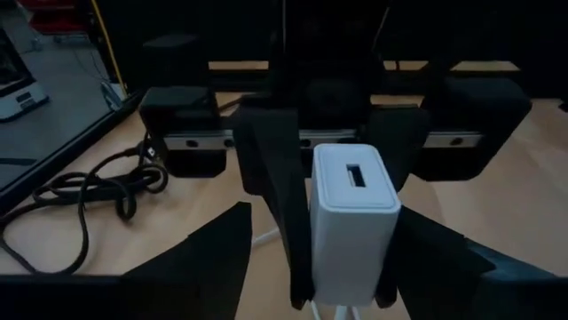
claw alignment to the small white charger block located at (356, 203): right 1.0 cm and up 1.7 cm
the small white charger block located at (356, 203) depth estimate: 8.1 cm
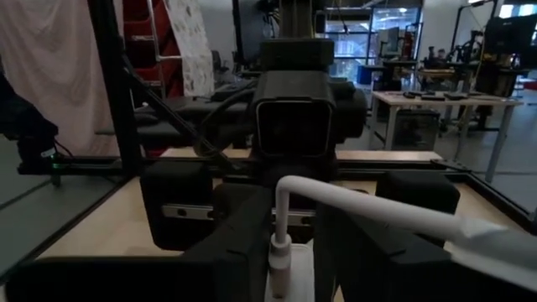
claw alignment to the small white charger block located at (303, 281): right 0.3 cm and down 3.3 cm
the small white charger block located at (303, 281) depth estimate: 11.1 cm
